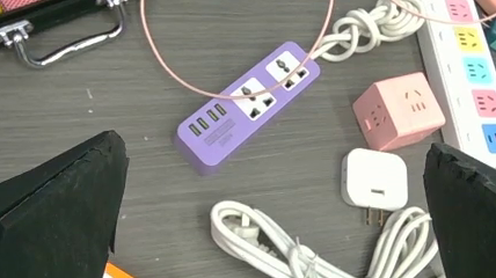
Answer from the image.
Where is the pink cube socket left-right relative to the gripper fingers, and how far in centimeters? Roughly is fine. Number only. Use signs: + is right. +11
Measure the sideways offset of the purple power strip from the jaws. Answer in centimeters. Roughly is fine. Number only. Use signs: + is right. -5
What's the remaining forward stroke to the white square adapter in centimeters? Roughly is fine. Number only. 17
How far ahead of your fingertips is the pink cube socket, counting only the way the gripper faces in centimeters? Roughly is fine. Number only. 21
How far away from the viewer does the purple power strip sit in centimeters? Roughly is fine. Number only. 46
